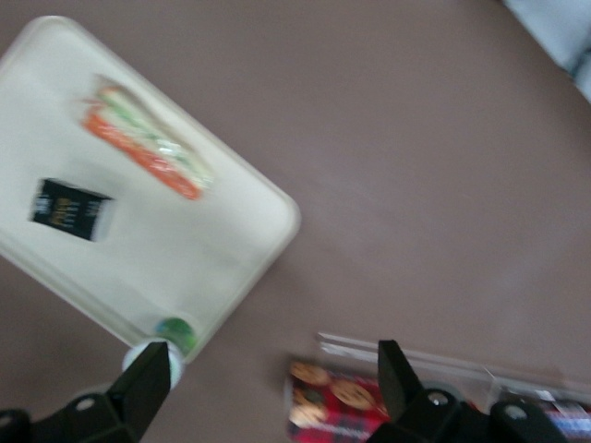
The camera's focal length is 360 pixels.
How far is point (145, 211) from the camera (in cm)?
43.3
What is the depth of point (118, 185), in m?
0.430
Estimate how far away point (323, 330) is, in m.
0.458
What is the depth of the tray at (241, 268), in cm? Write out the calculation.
Actual size ≈ 27.6 cm
Edge pixels: (38, 281), (179, 107)
Size in the image = √((179 − 38)² + (281 − 107)²) = 224 px
Depth = focal length × actual size ÷ size in the image = 360 × 27.6 ÷ 224 = 44.4 cm
